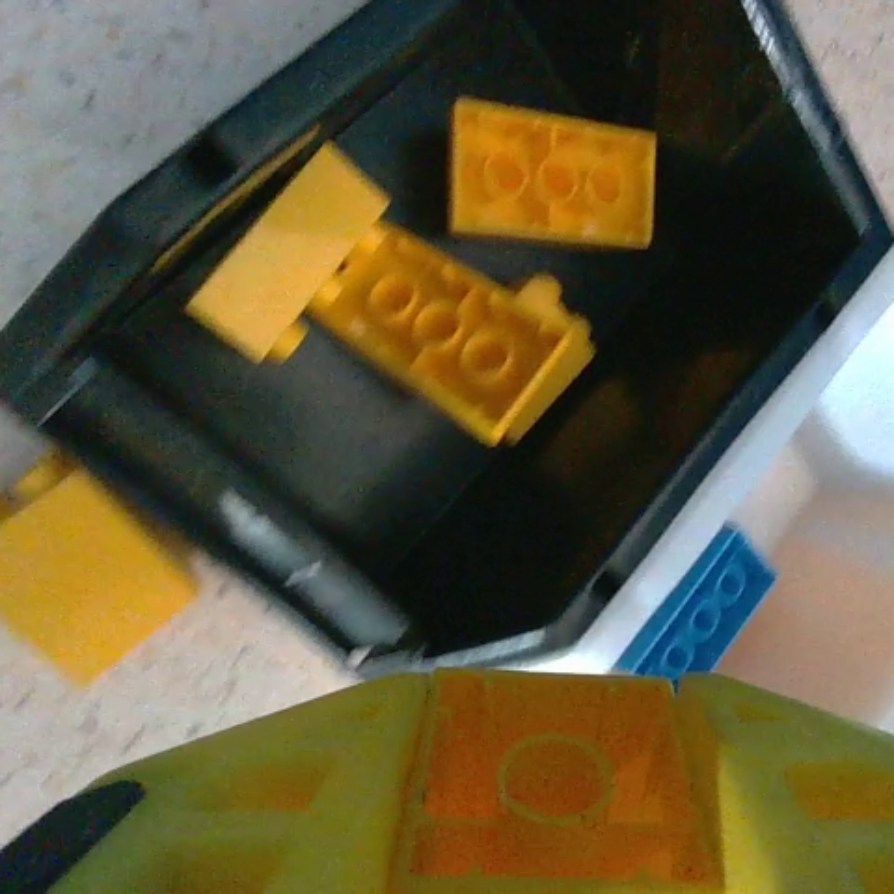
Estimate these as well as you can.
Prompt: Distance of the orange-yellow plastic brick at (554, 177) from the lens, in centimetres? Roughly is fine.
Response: 20 cm

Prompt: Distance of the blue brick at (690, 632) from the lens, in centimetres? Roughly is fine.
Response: 25 cm

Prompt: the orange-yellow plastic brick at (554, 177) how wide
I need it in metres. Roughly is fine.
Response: 0.03 m

